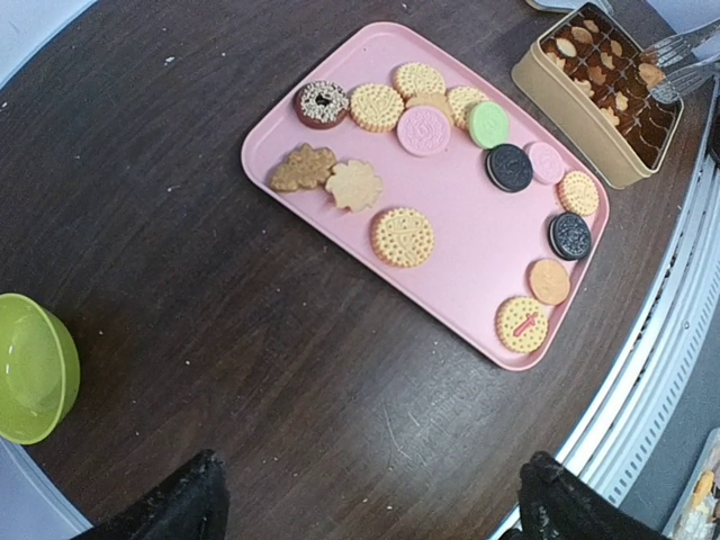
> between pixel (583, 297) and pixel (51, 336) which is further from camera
Pixel (583, 297)
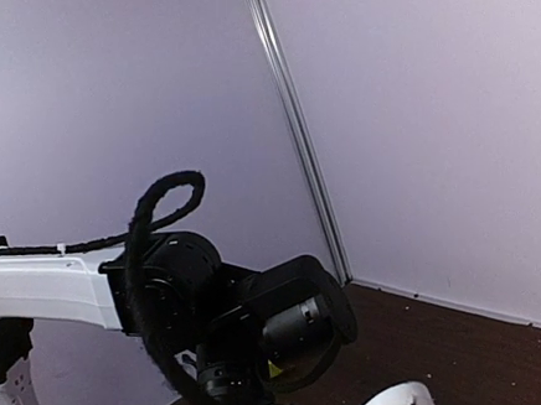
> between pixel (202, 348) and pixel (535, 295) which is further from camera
Pixel (535, 295)
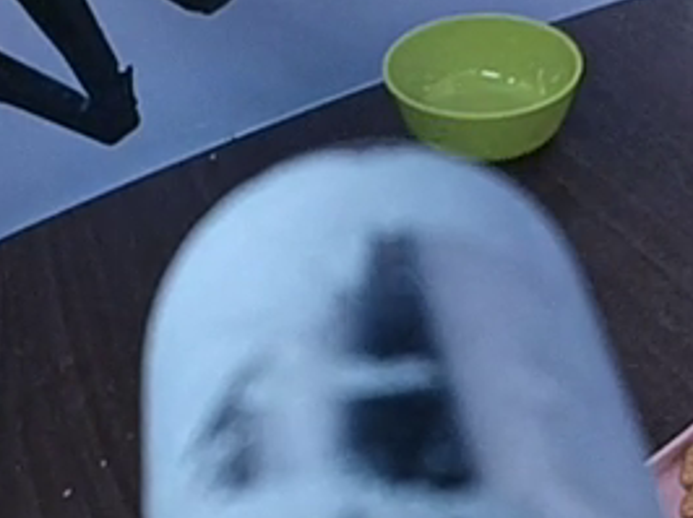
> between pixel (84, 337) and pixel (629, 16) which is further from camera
Pixel (629, 16)
